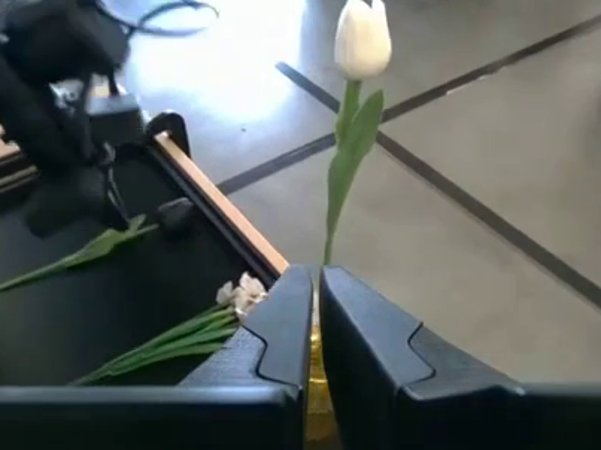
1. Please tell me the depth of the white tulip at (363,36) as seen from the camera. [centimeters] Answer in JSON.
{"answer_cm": 27.1}
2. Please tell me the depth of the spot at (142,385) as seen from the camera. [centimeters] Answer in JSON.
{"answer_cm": 44.0}
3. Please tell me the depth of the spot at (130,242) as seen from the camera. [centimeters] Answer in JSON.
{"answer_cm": 55.3}
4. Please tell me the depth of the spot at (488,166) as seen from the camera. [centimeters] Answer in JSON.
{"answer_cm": 195.7}
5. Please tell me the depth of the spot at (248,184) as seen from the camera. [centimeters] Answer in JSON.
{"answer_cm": 185.4}
